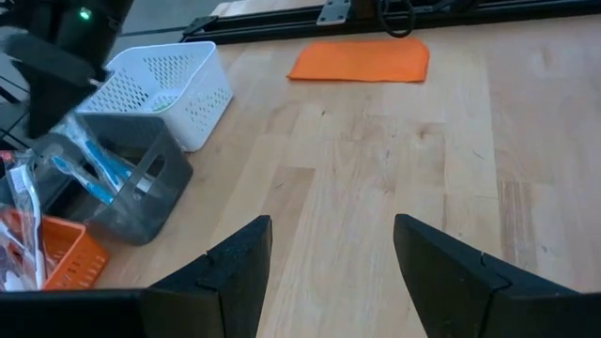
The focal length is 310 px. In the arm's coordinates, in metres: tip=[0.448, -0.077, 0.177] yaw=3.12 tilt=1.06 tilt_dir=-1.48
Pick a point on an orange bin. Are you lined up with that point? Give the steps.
Orange bin: pixel (76, 252)
Where the gripper would land if lowered straight down: (359, 335)
Gap right in the image ≈ -0.277 m
Gap up in the image ≈ 0.080 m
Image right, in the arm's axes = (cos(yaw), sin(yaw)) = (cos(3.12), sin(3.12)) = (-1.000, 0.022)
Image up, in the arm's axes = (-sin(yaw), cos(yaw)) = (-0.022, -1.000)
Move = gap right × image right + gap up × image up = -0.277 × (-1.000, 0.022) + 0.080 × (-0.022, -1.000) = (0.275, -0.086) m
New position = tip + move = (0.448, -0.077) + (0.275, -0.086) = (0.723, -0.163) m
Distance to move = √(0.275² + (-0.086)²) = 0.288 m
Lined up (within 0.02 m)? 0.288 ≥ 0.02, so no
